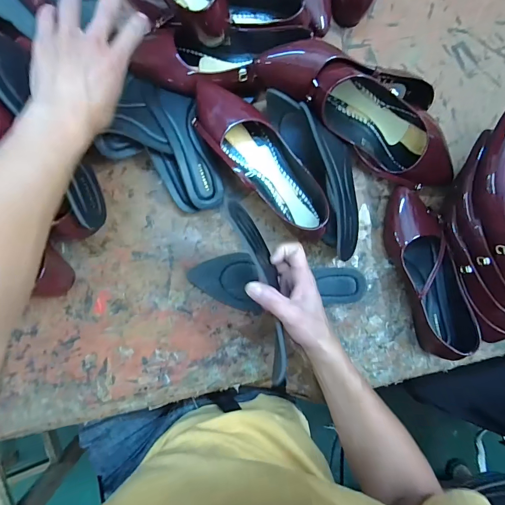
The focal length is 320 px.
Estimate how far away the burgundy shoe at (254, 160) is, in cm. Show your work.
Edges: (195, 88), (325, 229)
Real size across the view ≈ 27.3 cm
Size in pixels = sqrt((325 - 195)^2 + (229 - 88)^2) = 192 px
Distance from the camera = focal length * real size / size in pixels = 320 * 27.3 / 192 = 45.5 cm
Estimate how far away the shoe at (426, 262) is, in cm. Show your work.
Edges: (393, 188), (458, 360)
Real size across the view ≈ 27.6 cm
Size in pixels = sqrt((458 - 393)^2 + (360 - 188)^2) = 184 px
Distance from the camera = focal length * real size / size in pixels = 320 * 27.6 / 184 = 48.0 cm
